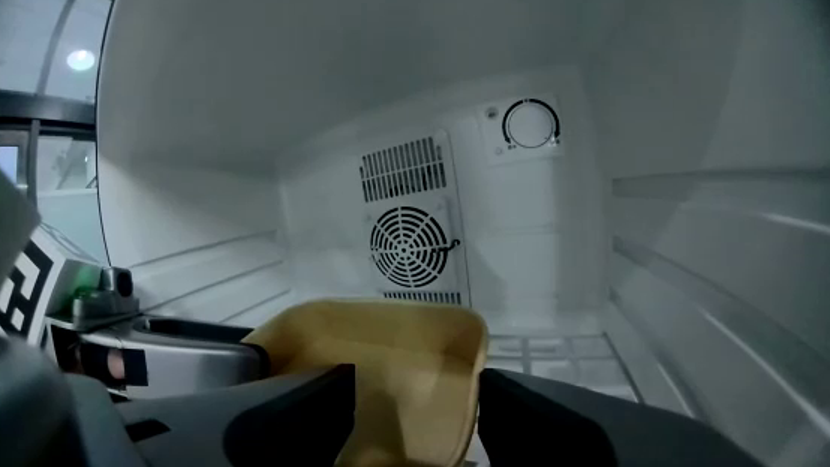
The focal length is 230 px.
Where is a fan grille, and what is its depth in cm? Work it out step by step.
Position in the image: (412, 241)
Edge pixels: (379, 217), (438, 275)
Size in the image = sqrt((438 - 379)**2 + (275 - 217)**2) = 83 px
True size ~ 7.9 cm
Depth = focal length * true size / size in the image = 230 * 7.9 / 83 = 21.9 cm
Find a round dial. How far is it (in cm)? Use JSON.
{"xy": [529, 121], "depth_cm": 15.2}
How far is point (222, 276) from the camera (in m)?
0.204
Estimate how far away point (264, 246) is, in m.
0.253
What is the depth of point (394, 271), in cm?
22.7
